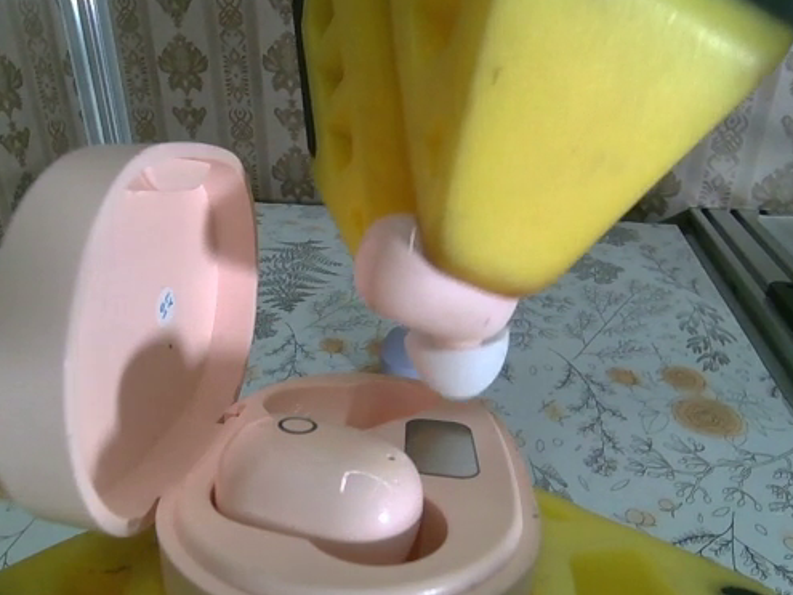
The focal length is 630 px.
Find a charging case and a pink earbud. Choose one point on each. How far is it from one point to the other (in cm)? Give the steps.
Charging case: at (124, 292), depth ≈ 6.9 cm
Pink earbud: at (327, 485), depth ≈ 5.7 cm
Gap across the image ≈ 2.9 cm
Depth gap = 6.9 - 5.7 = 1.2 cm
Total distance = √(gap across the image² + depth gap²) = √(2.9² + 1.2²) = 3.1 cm
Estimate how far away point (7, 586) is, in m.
0.063
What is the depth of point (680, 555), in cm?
6.6
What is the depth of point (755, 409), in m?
0.381
